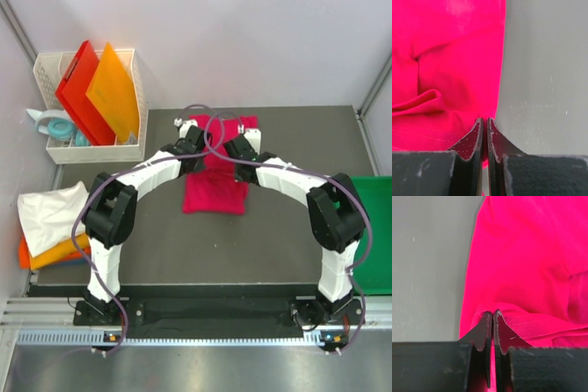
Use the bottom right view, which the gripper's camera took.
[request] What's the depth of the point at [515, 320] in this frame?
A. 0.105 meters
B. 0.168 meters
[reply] B
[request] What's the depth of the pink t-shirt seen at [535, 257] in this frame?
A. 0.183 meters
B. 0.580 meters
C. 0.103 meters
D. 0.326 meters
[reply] A
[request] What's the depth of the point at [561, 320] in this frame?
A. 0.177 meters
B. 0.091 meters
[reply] A
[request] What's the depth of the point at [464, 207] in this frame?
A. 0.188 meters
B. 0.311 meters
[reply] A
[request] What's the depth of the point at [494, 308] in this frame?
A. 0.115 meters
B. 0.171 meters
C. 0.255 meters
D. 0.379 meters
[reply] B
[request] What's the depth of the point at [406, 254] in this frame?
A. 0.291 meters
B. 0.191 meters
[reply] B
